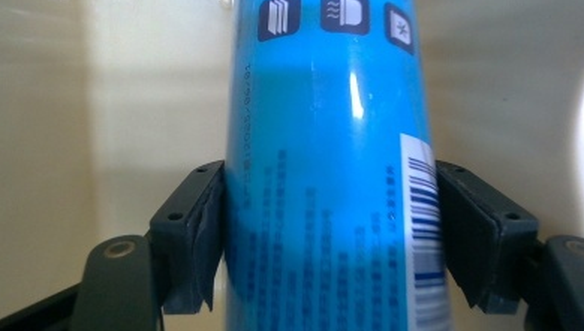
Verify: pixel (150, 74) has smaller depth from the camera than pixel (322, 83). Write 1 for yes and 0 for no.
0
Seen from the camera, which is farther off, pixel (298, 280) or pixel (137, 72)? Tell me briefly.
I'd go with pixel (137, 72).
In this picture, how far from the camera is pixel (264, 60)? Roughly is fine. Tell me briefly.
8 cm or so.
In this picture, how far from the camera is pixel (137, 116)? Roughly is fine. Tell me briefly.
18 cm, roughly.
distance camera pixel (98, 9)
Roughly is fine. Tell me briefly.
Depth: 16 cm.
